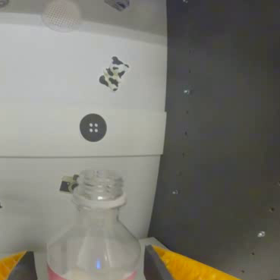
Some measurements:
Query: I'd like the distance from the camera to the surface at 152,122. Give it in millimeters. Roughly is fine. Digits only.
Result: 386
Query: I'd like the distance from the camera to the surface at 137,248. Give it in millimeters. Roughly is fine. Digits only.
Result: 143
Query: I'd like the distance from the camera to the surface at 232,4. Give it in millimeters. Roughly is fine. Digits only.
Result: 252
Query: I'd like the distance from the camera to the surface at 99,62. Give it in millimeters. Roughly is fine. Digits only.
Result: 331
